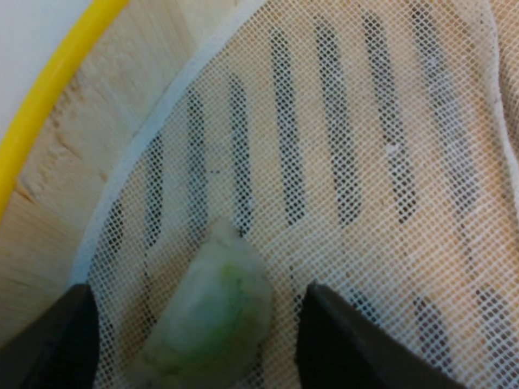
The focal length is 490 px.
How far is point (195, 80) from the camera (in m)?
0.15
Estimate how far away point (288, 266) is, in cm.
13.0
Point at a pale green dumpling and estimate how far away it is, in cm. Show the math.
Pixel: (198, 353)
Edges: (172, 297), (257, 346)
Size in pixels = sqrt((257 - 172)^2 + (346 - 297)^2) = 98 px
True size ≈ 2.6 cm
Distance = focal length * true size / size in pixels = 490 * 2.6 / 98 = 13.0 cm
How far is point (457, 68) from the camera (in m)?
0.14
